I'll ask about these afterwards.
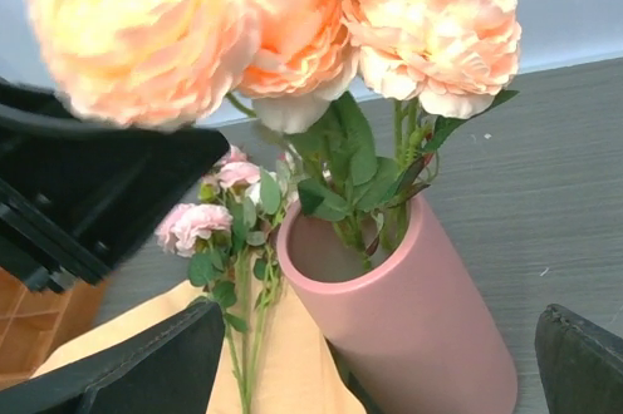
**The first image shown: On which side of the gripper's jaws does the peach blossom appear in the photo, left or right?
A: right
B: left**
A

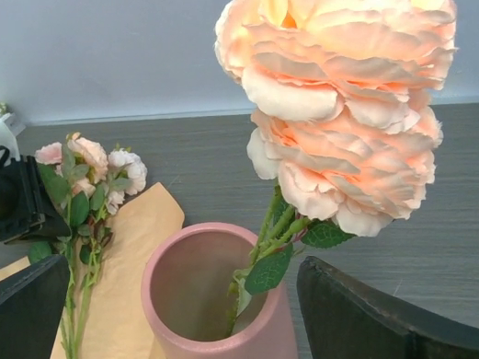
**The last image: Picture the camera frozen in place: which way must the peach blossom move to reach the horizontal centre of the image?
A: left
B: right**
A

